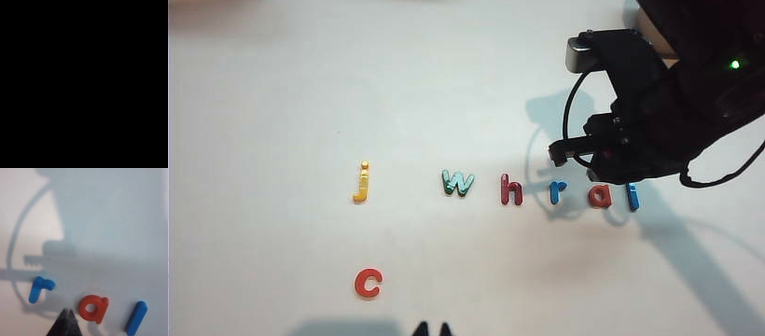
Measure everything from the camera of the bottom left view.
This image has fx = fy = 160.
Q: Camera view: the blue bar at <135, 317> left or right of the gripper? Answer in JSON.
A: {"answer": "right"}
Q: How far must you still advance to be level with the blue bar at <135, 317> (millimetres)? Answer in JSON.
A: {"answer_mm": 18}
